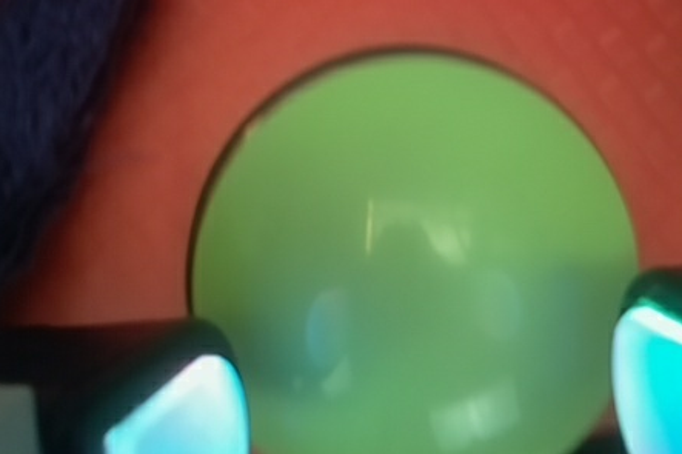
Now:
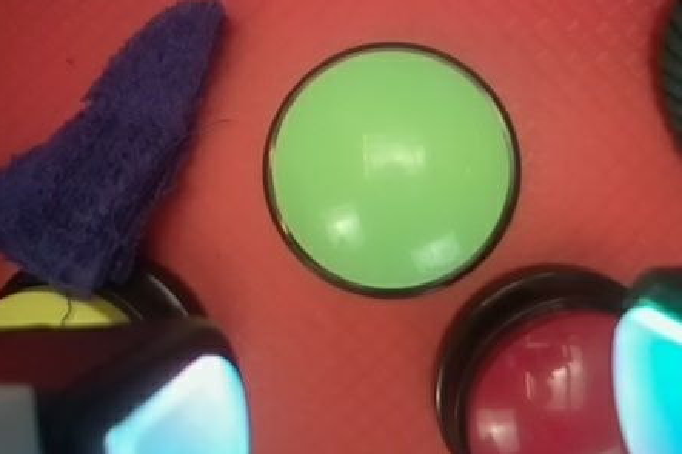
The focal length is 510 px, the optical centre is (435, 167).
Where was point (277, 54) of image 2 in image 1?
[236, 50]
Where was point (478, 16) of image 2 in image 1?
[561, 21]
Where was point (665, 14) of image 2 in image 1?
out of view
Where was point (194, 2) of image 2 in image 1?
out of view
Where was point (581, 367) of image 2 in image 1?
out of view
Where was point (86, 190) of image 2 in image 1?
out of view
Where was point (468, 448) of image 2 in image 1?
out of view
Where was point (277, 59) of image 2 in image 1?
[235, 58]
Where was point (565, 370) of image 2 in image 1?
out of view
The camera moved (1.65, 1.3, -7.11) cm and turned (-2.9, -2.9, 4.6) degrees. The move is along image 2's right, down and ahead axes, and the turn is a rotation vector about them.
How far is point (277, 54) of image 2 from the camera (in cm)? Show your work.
In image 1: (236, 50)
Lens distortion: small
Corrected for the turn = (236, 50) rotated by (2.9, 2.9, -4.6) degrees = (253, 40)
Disparity in x = 253 - 277 = -24 px
Pixels from centre = 253 - 435 = -182 px
Depth = (focal length * move right - pixels from centre * move ahead) / disparity = (510 * 1.65 - (-182) * (-7.11)) / (-24) = (841.5 - 1294.02) / (-24) = -452.52 / (-24) = 18.9 cm
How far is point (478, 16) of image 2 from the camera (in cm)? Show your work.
In image 1: (561, 21)
Lens distortion: small
Corrected for the turn = (561, 21) rotated by (2.9, 2.9, -4.6) degrees = (577, -21)
Disparity in x = 577 - 478 = 99 px
Pixels from centre = 577 - 435 = 142 px
Depth = (focal length * move right - pixels from centre * move ahead) / disparity = (510 * 1.65 - 142 * (-7.11)) / 99 = (841.5 - (-1009.62)) / 99 = 1851.12 / 99 = 18.7 cm
